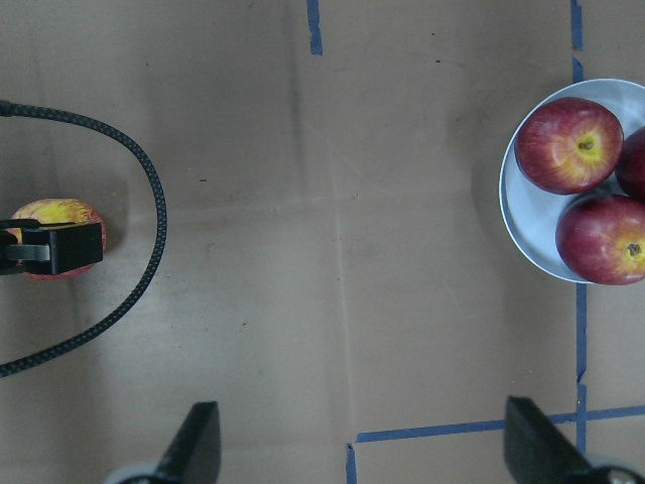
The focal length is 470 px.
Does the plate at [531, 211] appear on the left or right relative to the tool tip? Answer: right
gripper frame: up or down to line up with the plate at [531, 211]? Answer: up
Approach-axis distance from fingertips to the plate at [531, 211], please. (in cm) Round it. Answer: 28 cm
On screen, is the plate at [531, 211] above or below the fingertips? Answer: above
